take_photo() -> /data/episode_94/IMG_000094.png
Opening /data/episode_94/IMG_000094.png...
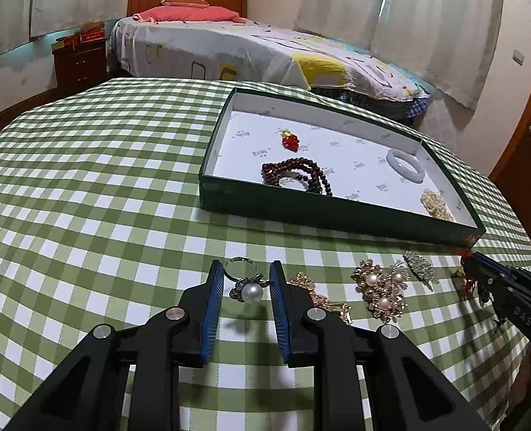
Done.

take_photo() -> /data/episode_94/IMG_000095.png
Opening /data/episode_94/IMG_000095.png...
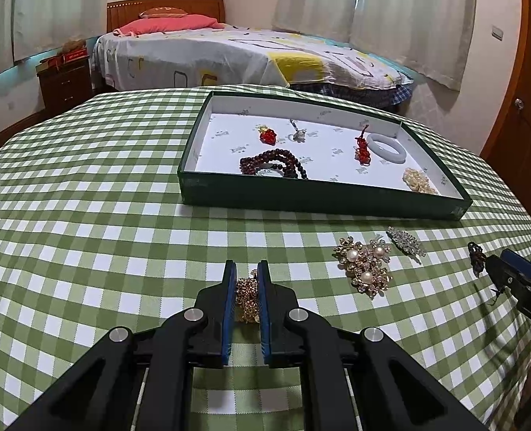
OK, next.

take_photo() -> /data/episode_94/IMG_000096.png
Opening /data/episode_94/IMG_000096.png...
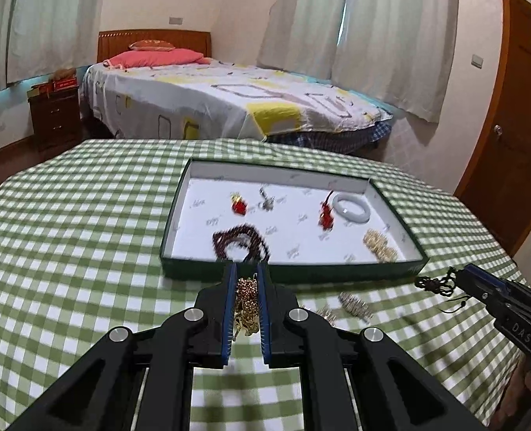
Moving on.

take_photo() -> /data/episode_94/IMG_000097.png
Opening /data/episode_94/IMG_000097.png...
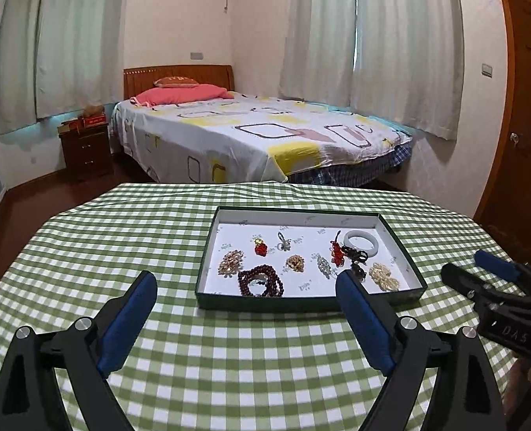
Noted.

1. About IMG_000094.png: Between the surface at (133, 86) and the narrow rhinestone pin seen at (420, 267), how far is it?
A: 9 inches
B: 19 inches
B
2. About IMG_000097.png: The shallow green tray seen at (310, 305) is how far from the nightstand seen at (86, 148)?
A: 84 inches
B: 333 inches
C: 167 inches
A
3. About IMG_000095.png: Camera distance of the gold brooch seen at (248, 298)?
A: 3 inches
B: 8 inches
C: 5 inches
C
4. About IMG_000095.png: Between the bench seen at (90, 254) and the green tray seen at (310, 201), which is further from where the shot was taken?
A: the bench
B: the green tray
B
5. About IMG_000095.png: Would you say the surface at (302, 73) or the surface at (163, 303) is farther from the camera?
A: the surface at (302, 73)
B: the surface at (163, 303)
A
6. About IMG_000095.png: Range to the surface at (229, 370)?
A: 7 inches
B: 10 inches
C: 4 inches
C
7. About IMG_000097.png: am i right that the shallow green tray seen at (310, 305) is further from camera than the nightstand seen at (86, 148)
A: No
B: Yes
A
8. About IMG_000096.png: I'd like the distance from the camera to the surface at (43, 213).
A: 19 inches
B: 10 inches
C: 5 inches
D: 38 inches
B
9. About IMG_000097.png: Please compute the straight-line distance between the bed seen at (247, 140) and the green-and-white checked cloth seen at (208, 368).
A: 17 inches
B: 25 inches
B
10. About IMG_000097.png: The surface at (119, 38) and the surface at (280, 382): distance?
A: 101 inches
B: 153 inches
A
